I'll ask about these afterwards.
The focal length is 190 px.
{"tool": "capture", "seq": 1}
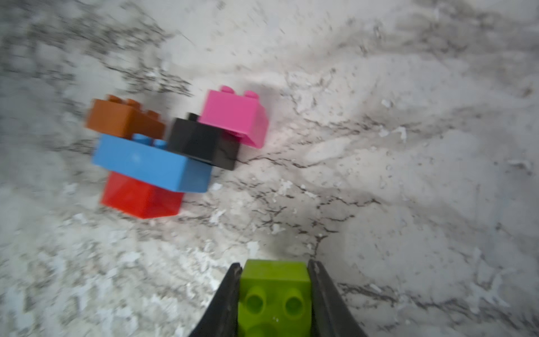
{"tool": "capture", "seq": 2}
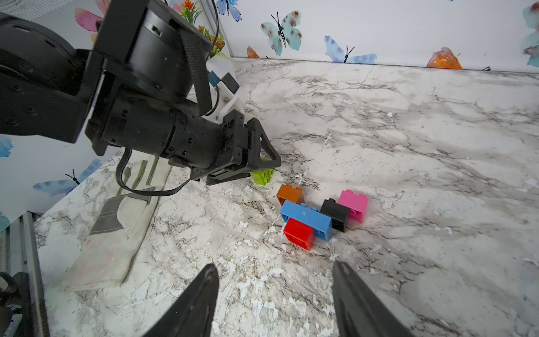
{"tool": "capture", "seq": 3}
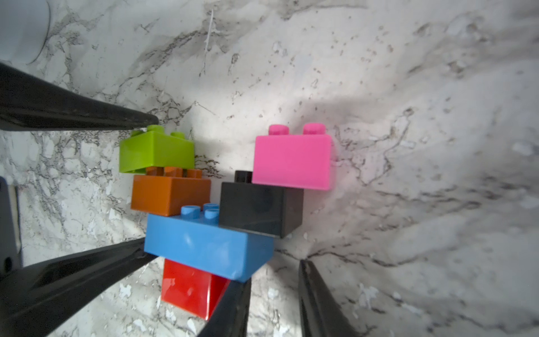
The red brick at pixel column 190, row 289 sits 95 millimetres from the camera.
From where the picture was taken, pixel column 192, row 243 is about 88 millimetres away.
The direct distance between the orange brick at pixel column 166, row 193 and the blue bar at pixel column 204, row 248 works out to 36 millimetres.
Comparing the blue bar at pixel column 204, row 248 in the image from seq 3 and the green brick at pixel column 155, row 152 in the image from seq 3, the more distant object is the green brick.
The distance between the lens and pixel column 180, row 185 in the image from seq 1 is 105 millimetres.
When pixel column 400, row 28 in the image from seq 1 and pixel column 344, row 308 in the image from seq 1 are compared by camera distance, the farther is pixel column 400, row 28 in the image from seq 1.
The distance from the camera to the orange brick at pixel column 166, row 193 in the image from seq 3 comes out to 100 millimetres.
